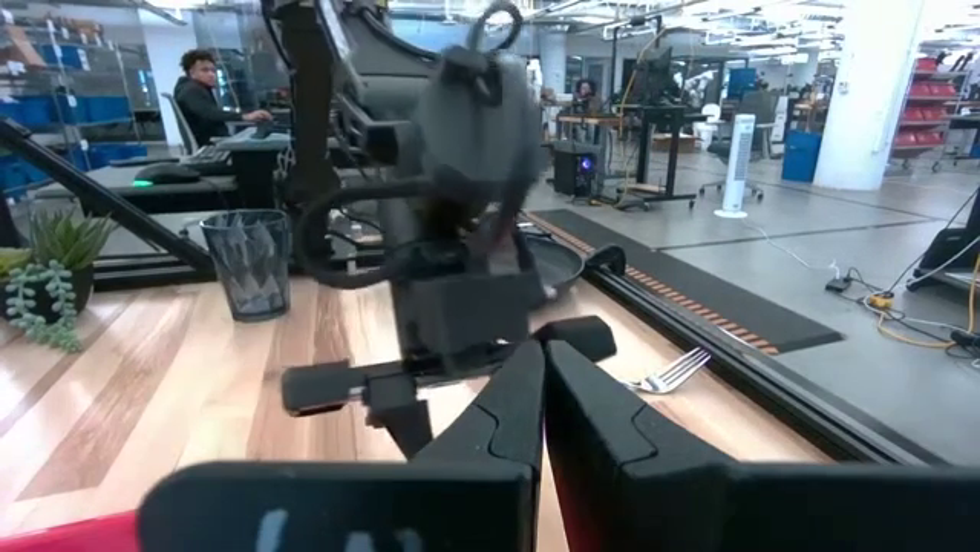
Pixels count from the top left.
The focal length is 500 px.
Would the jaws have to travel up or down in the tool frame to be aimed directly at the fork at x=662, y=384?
down

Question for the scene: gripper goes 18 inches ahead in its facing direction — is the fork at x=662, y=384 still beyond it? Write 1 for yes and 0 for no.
0

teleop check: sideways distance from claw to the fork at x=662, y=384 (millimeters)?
right: 136 millimeters

